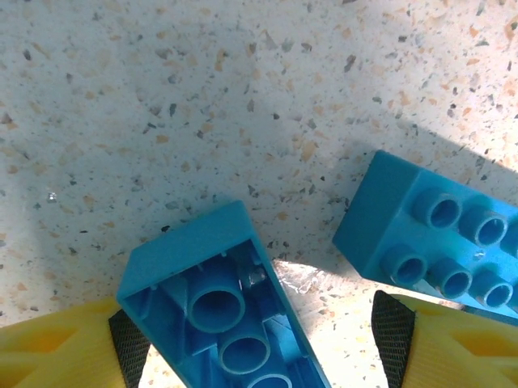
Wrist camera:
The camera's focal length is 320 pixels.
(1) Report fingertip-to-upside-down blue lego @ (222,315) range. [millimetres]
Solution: 21
